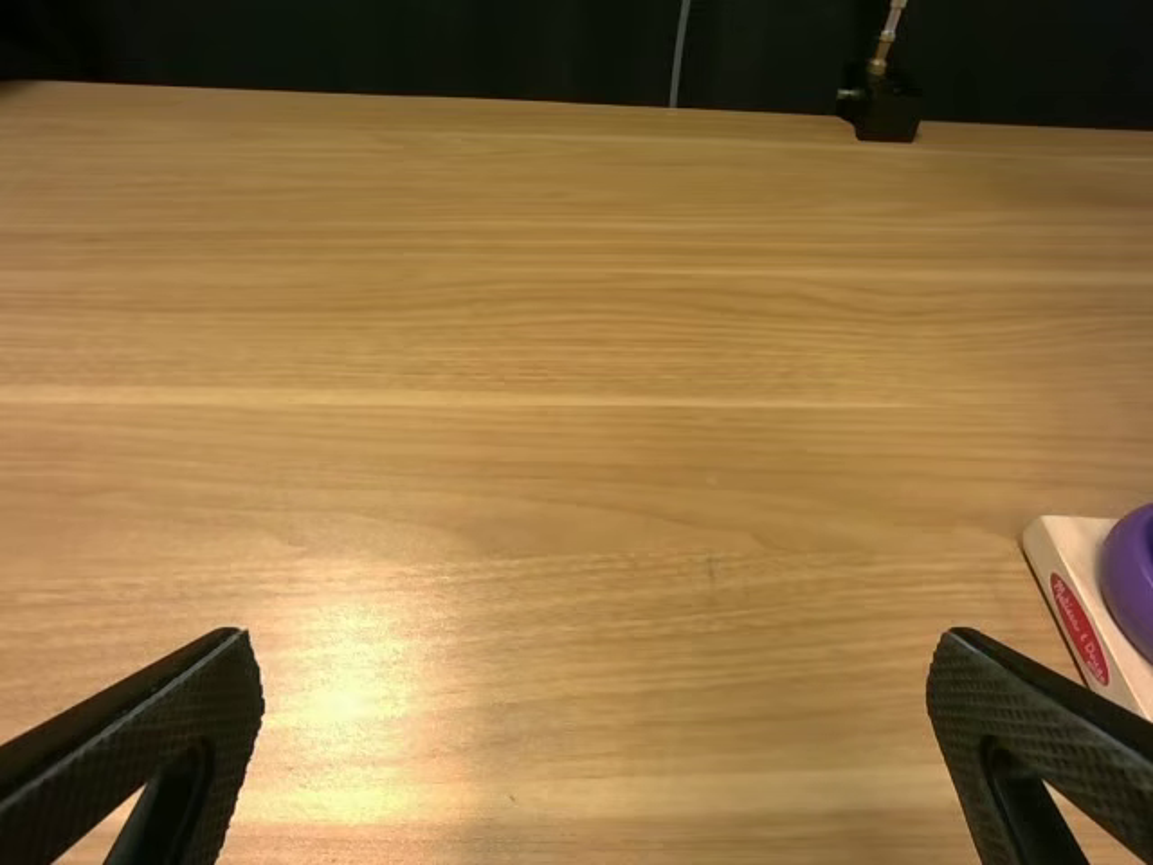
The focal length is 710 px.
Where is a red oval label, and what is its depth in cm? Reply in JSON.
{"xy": [1078, 629], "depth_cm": 23.0}
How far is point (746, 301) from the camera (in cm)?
37.4
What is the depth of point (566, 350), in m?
0.336
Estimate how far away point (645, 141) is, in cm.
51.9
